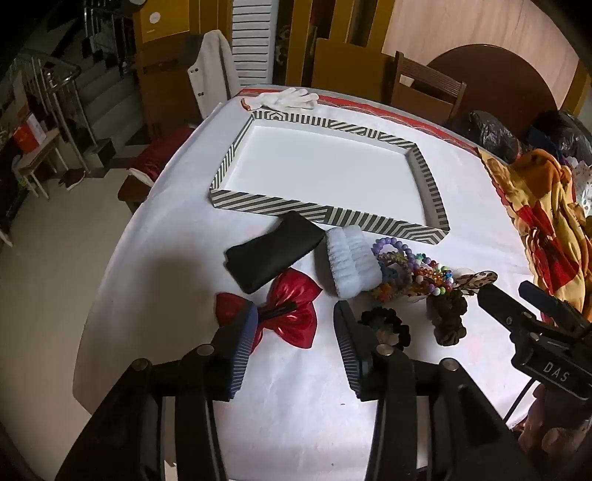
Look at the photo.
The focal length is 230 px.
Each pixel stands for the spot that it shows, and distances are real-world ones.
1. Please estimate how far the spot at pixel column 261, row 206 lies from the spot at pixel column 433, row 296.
Roughly 247 millimeters
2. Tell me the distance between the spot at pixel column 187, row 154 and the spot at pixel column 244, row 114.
Roughly 170 millimeters
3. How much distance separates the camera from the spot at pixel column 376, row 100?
Roughly 868 millimeters
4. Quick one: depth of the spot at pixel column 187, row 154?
Roughly 349 millimeters
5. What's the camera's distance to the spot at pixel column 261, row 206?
Roughly 276 millimeters
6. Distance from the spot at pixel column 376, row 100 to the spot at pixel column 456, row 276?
Roughly 963 millimeters
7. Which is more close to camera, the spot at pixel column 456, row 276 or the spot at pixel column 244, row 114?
The spot at pixel column 456, row 276
